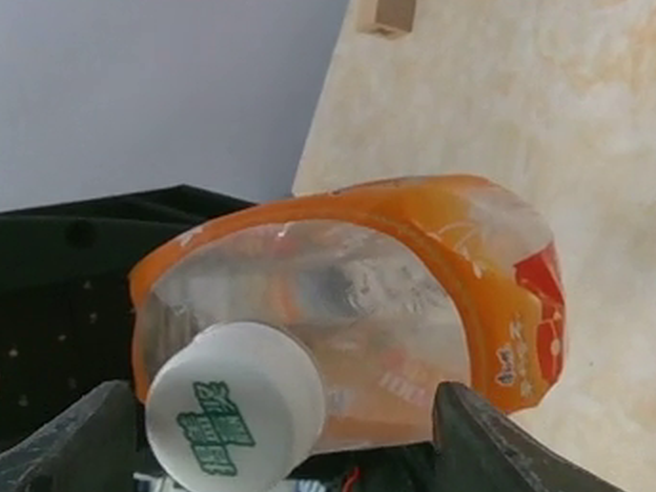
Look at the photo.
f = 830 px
Claim one: the white cap seen at (237, 389) sits left of the bottle seen at (349, 296). Claim two: the white cap seen at (237, 389) sits right of the bottle seen at (349, 296). Which claim is false, the second claim or the first claim?
the second claim
Measuring each object's horizontal distance from the right edge of the image, which is closer, the bottle seen at (349, 296) or the white cap seen at (237, 389)?
the bottle
